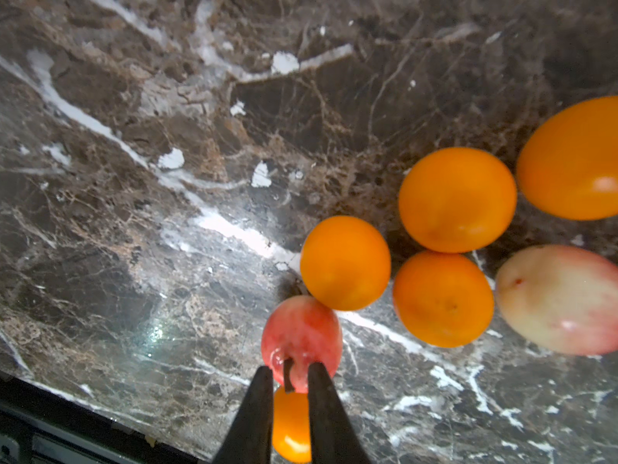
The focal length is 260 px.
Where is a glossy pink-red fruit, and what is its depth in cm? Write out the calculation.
Position in the image: (303, 335)
Endpoints: (267, 321), (337, 367)
Apparent span = √((337 − 267)² + (367 − 321)²) = 84 px
Real span ≈ 3.2 cm
Depth = focal length × real span / apparent span = 260 × 3.2 / 84 = 9.9 cm
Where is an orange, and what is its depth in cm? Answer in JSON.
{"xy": [457, 190], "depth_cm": 7.7}
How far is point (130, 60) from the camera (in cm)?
10.0
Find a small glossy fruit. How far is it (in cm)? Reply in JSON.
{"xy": [571, 303], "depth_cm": 7.9}
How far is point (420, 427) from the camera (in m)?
0.146
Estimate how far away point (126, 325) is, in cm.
14.7
